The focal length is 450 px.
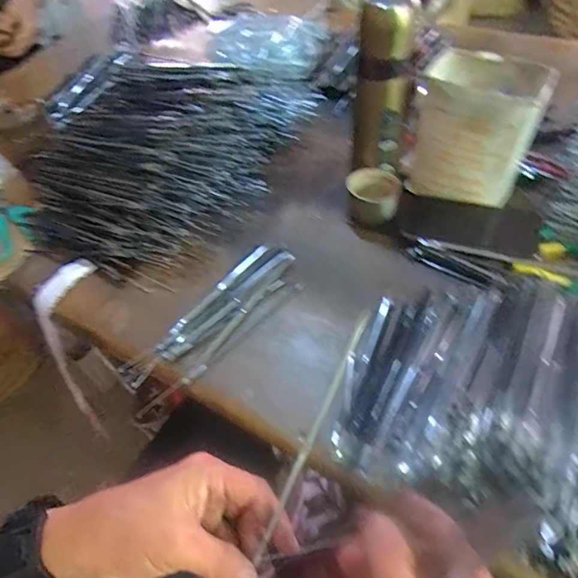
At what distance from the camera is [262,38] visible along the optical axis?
2.582 feet

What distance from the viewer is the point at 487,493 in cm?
32.6

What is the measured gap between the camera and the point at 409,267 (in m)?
0.54

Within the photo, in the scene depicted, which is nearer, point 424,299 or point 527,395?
point 527,395

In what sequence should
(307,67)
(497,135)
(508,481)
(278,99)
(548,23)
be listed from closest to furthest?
(508,481)
(497,135)
(278,99)
(307,67)
(548,23)

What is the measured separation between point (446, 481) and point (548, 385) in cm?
11.2

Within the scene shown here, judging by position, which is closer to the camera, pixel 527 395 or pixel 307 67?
pixel 527 395

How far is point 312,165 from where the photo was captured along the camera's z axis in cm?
63.5

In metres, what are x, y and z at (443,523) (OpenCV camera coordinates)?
(0.086, 0.131, 0.249)

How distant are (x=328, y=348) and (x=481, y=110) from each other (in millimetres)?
294

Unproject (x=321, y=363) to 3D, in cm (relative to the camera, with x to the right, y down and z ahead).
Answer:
(3.4, 7.7, 46.4)

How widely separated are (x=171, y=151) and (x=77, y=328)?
243 millimetres

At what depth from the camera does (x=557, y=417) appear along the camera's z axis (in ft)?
1.10

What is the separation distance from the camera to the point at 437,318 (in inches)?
17.87

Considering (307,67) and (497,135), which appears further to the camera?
(307,67)

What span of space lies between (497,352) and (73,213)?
0.53m

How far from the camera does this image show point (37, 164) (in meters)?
0.59

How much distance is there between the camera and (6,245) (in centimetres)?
59.5

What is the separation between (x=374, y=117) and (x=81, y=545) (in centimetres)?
49.5

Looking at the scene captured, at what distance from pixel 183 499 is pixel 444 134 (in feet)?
1.49

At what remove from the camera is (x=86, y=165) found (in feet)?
1.83

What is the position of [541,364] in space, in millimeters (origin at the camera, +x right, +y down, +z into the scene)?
(210, 62, 369)

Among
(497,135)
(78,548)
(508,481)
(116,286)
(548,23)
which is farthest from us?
(548,23)
